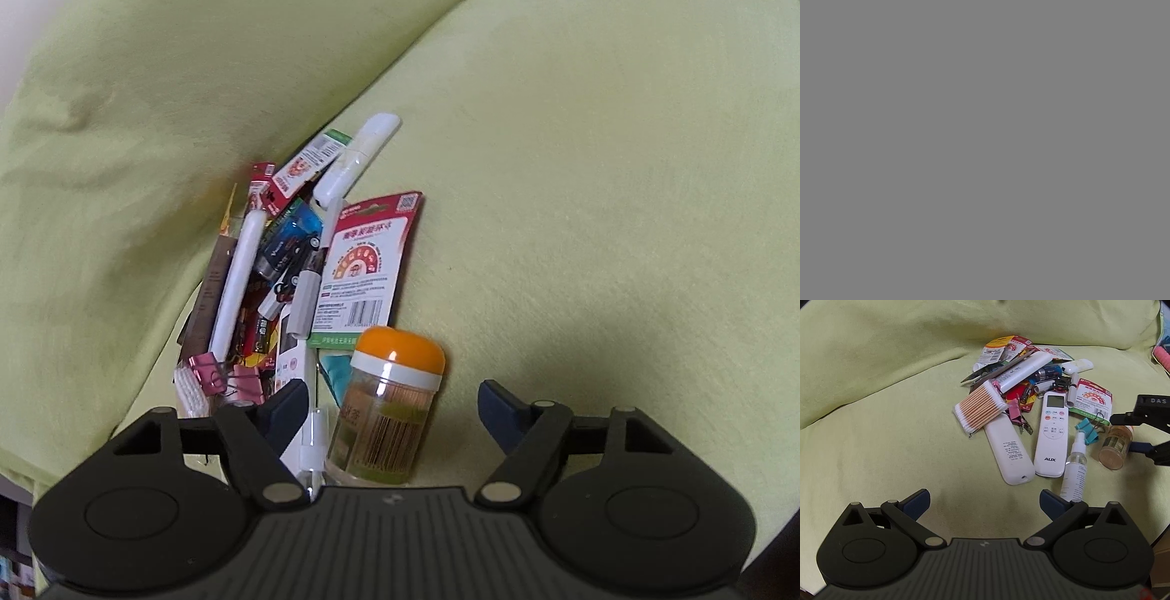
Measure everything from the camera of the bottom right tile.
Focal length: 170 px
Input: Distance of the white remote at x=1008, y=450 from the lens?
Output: roughly 23.2 cm
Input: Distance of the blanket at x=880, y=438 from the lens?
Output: roughly 27.2 cm
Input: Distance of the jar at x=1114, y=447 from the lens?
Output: roughly 18.3 cm
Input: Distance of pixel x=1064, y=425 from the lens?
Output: roughly 24.6 cm
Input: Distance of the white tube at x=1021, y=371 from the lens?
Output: roughly 29.0 cm
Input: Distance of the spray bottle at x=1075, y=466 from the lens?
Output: roughly 20.1 cm
